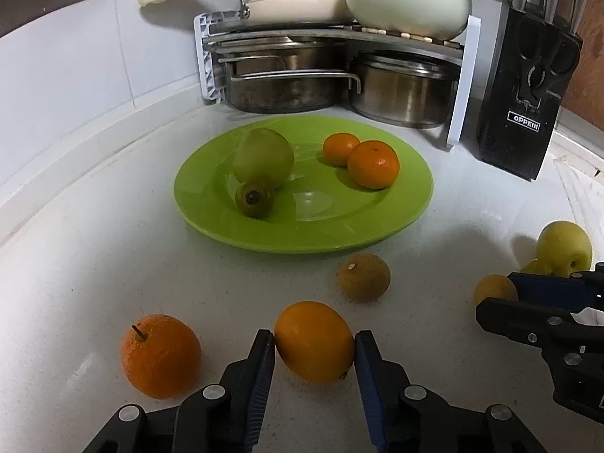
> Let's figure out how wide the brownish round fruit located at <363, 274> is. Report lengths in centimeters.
2.9 centimeters.
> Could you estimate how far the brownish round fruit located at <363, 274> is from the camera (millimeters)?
151 millimeters.
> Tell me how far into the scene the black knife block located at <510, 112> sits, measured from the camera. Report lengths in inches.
9.5 inches.
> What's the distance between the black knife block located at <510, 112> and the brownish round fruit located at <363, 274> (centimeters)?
28.1 centimeters.
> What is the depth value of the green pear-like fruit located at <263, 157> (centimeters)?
20.0 centimeters.
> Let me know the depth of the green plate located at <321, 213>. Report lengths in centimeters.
21.1 centimeters.
